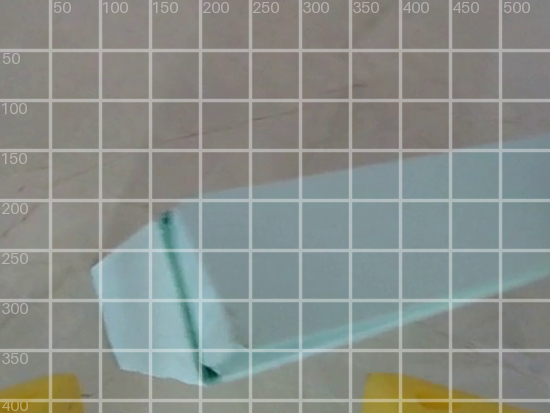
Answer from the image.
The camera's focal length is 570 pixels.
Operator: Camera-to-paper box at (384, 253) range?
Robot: 140 millimeters
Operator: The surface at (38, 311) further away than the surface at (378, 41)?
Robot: No
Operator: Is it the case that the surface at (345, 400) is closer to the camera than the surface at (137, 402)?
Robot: No
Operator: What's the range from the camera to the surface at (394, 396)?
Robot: 82 millimeters
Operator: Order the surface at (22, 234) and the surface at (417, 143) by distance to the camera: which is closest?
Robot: The surface at (22, 234)
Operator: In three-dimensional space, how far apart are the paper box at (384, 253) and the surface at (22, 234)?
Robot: 139 millimeters
